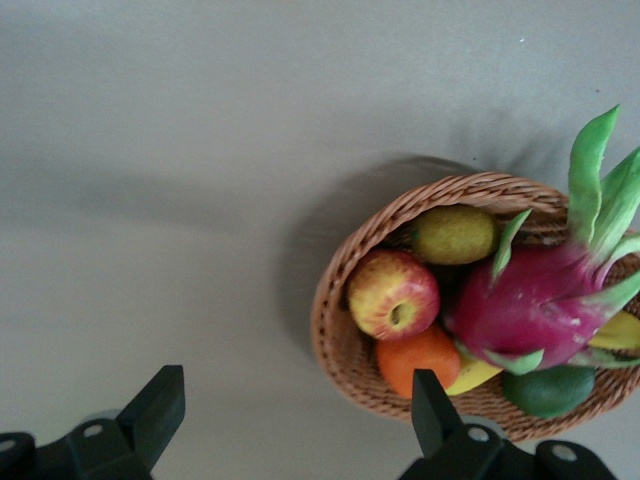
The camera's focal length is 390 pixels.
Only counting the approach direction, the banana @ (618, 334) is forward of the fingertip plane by 11.8cm.
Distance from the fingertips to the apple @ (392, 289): 13.0cm.
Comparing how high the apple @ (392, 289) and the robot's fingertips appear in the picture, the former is higher.
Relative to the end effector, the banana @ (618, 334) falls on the right.
